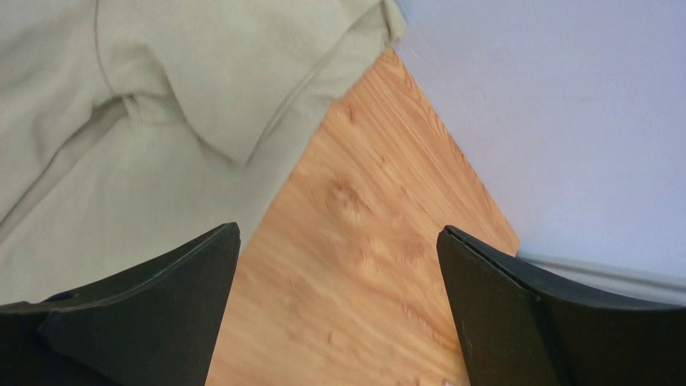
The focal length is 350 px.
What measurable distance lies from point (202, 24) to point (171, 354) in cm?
20.0

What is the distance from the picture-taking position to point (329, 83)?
0.29 m

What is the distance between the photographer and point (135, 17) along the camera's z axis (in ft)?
0.64

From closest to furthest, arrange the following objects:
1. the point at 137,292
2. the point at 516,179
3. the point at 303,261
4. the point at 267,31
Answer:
the point at 137,292, the point at 267,31, the point at 303,261, the point at 516,179

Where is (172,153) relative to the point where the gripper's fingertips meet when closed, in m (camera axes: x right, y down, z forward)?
(-0.101, -0.041, 0.061)

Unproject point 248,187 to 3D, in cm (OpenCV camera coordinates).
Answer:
(-6.4, -0.3, 24.4)

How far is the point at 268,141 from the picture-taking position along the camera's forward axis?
252 millimetres

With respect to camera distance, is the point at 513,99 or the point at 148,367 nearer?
the point at 148,367

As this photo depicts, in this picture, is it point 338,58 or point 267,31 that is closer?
point 267,31

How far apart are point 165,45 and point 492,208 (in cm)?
44.5

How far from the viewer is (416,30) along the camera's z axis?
309 mm

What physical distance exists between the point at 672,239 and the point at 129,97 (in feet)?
1.76

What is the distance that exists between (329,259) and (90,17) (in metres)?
0.23

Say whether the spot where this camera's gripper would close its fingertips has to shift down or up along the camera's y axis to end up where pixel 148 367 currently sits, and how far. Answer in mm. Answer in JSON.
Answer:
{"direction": "down", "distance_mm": 24}

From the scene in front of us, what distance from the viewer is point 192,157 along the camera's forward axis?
0.713 ft

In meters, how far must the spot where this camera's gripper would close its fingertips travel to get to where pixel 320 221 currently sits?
0.14

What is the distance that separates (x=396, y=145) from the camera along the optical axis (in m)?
0.35

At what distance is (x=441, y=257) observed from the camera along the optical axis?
0.14m

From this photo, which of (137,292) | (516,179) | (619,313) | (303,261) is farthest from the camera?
(516,179)

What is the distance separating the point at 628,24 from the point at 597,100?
0.228ft

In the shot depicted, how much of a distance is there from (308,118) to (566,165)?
28.1 centimetres

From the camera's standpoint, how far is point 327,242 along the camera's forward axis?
294mm

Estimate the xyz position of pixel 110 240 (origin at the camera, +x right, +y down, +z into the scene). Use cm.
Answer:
(-12.7, 2.7, 19.1)

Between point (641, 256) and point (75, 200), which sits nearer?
point (75, 200)

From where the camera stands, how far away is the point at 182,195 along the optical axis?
0.21 m

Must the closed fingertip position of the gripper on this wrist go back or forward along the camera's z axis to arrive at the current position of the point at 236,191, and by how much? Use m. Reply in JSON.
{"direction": "forward", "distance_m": 0.089}

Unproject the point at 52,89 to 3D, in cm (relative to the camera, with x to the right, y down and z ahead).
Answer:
(-14.4, -5.2, 17.2)
